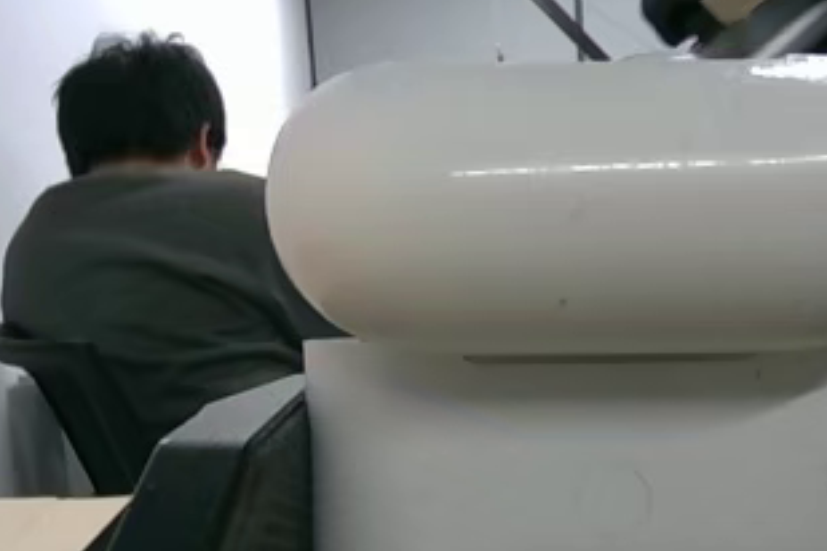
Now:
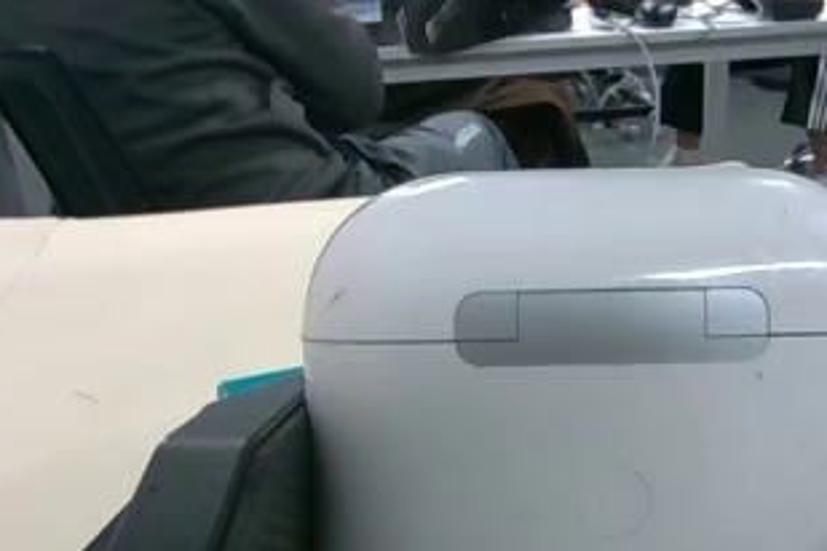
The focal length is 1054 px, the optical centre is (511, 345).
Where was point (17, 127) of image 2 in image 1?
[65, 422]
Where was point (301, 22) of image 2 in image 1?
hidden
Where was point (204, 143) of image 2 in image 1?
hidden
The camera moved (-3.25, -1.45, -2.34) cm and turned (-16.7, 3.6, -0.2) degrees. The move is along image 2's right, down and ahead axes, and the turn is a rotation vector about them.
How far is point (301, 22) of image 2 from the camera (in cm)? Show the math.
Match in image 1: hidden, so can't triangulate
Depth ≈ 100.7 cm
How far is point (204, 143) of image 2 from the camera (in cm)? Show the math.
Match in image 1: hidden, so can't triangulate
Depth ≈ 98.4 cm
